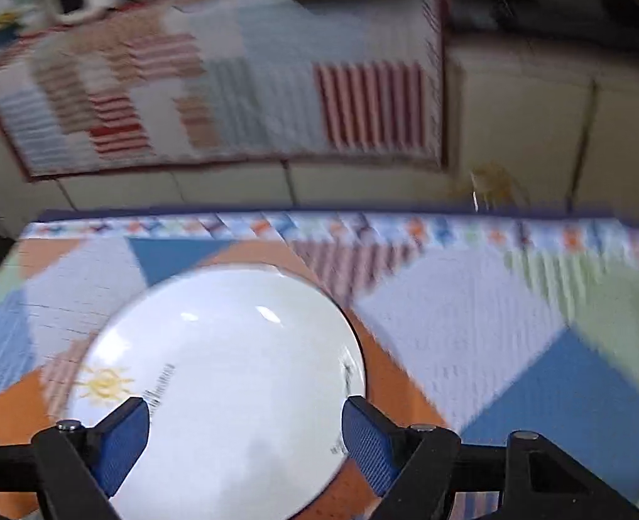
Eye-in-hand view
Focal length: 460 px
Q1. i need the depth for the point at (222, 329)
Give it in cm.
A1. Its depth is about 33.1 cm.

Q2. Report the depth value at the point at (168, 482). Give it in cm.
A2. 26.0 cm, roughly.

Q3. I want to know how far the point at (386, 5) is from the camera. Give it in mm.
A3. About 883 mm from the camera.

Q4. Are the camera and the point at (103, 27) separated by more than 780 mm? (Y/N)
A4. Y

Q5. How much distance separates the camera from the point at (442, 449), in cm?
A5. The point at (442, 449) sits about 8.7 cm away.

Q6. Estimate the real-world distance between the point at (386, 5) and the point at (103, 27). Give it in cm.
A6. Close to 71.9 cm.

